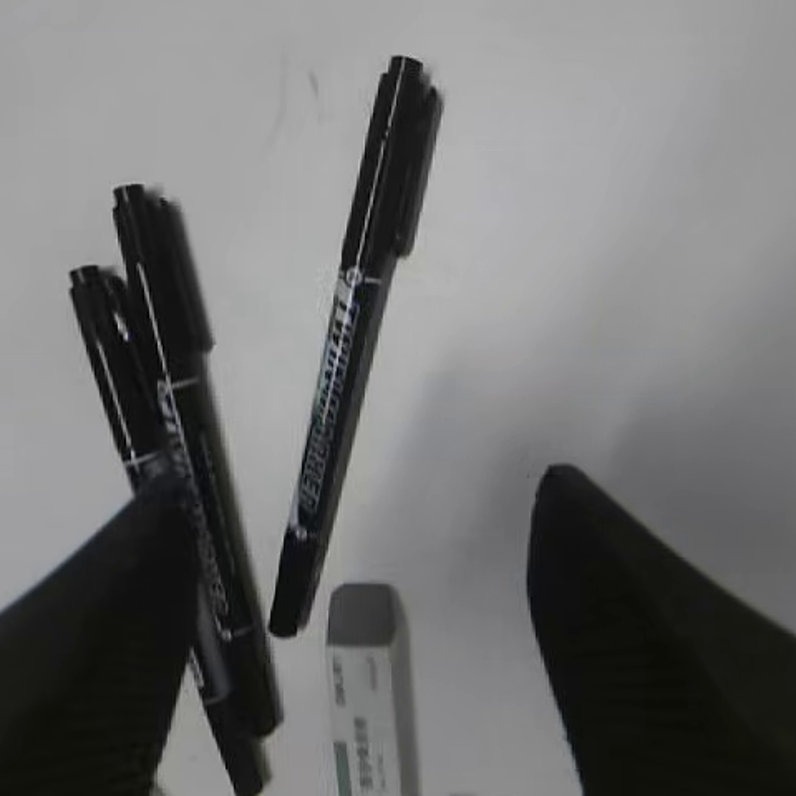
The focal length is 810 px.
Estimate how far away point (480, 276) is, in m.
0.184
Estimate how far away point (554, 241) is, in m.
0.180
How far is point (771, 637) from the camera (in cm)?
7.7
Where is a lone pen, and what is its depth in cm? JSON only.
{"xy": [345, 344], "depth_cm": 18.4}
